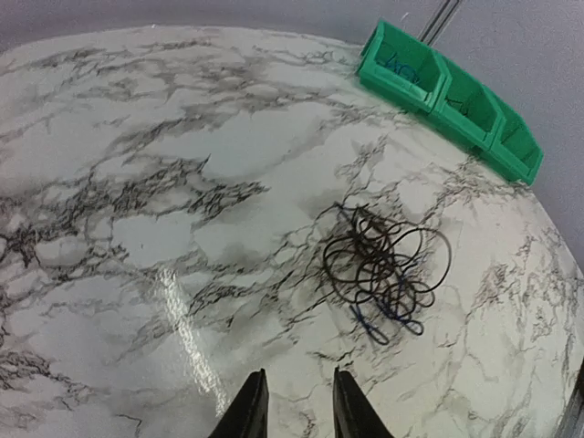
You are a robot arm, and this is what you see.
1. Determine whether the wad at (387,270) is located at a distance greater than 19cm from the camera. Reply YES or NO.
YES
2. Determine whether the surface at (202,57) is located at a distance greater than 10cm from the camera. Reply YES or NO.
YES
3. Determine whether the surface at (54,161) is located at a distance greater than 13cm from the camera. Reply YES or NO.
YES
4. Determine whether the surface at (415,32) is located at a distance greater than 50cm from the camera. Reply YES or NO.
YES
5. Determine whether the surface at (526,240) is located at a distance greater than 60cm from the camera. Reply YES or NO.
NO
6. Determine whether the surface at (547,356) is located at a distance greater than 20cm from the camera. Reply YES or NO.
YES
